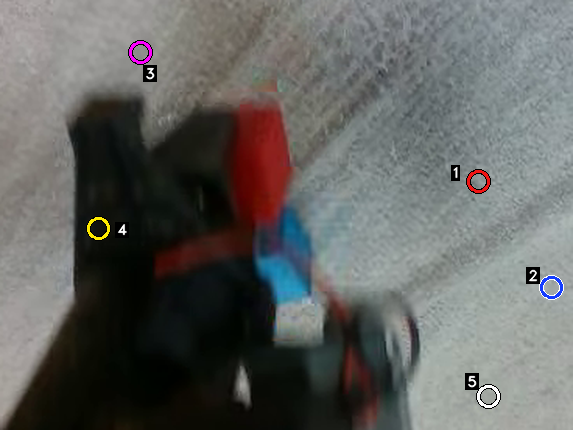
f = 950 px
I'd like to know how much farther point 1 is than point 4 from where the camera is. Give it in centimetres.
Relative to point 4, point 1 is further back by 14.1 cm.

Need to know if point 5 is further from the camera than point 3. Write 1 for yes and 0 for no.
1

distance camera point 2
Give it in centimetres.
The depth of point 2 is 45.8 cm.

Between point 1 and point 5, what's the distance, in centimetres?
Point 1 and point 5 are 13.5 cm apart.

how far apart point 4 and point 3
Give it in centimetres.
The estimated distance from point 3 to point 4 is 15.9 cm.

